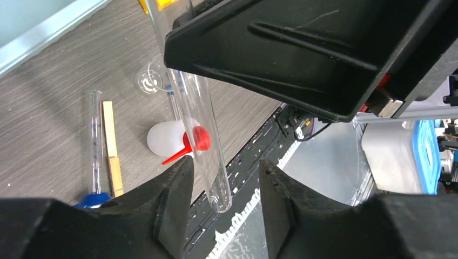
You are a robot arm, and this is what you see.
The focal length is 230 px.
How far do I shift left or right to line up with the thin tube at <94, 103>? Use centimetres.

20 centimetres left.

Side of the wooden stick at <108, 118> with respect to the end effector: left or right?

Left.

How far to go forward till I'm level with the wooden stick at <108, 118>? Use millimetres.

Something like 160 millimetres.

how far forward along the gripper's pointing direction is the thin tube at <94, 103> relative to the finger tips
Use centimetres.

17 centimetres ahead.

